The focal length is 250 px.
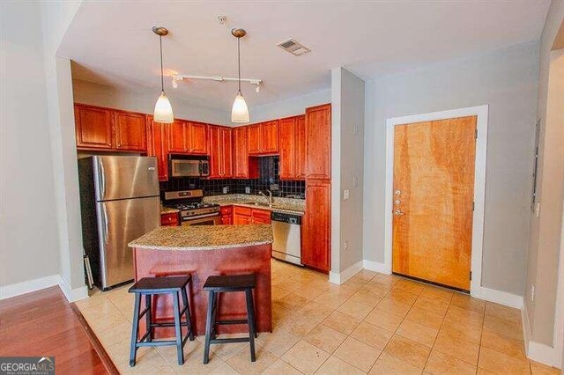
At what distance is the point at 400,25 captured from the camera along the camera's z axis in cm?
221

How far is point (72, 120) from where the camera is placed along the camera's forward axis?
2867 millimetres

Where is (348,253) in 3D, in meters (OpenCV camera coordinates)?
(0.91, 0.91, 3.44)

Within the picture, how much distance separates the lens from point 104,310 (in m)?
2.71

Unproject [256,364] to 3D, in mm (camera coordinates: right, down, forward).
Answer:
(-200, 1363, 1931)

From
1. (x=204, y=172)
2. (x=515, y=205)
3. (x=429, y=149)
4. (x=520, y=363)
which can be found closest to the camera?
(x=520, y=363)

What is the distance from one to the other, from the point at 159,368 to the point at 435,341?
7.45 feet

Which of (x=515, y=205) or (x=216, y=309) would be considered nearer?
(x=216, y=309)

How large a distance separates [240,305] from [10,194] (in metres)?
3.14

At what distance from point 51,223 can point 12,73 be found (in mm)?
1845

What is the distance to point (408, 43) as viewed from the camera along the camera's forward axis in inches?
99.4

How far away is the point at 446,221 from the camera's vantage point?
3.06 m

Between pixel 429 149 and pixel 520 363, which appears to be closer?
pixel 520 363

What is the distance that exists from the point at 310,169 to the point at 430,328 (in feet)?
7.42

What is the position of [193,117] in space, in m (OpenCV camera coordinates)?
(-1.65, -1.30, 4.68)

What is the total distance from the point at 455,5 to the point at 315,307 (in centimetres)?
299

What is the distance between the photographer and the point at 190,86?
373 cm

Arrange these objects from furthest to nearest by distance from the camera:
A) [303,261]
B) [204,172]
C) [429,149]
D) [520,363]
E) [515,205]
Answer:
[204,172] → [303,261] → [429,149] → [515,205] → [520,363]

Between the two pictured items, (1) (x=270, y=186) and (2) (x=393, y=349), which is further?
(1) (x=270, y=186)

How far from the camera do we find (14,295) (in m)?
3.05

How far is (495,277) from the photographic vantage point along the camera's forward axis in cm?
277

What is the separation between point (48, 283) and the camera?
3.26m

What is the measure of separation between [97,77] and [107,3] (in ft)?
6.06
